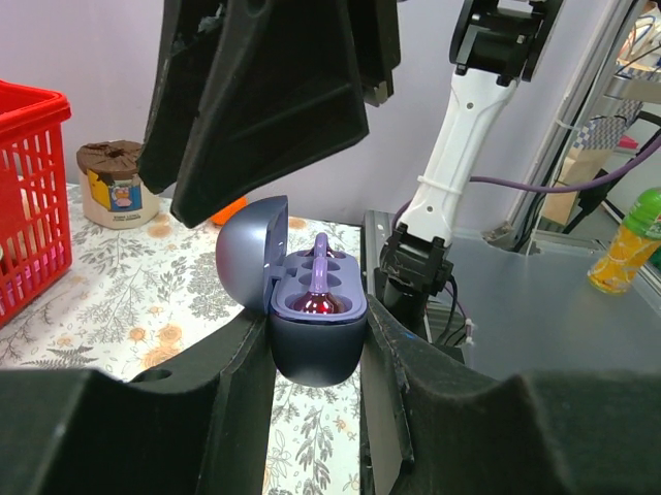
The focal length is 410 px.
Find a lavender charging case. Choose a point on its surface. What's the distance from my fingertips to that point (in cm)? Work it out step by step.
Where the fingertips would meet: pixel (318, 300), depth ≈ 14.9 cm
Lavender charging case: pixel (315, 348), depth ≈ 10.4 cm
Forward = object depth - fingertip depth = 10.4 - 14.9 = -4.5 cm
Right of the fingertips ≈ 0.0 cm
Down from the fingertips ≈ 0.7 cm
Total distance = sqrt(forward^2 + right^2 + down^2) = sqrt((-4.5)^2 + 0.0^2 + 0.7^2) = 4.6 cm
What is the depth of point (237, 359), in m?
0.09
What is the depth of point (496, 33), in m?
0.40
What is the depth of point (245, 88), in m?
0.13
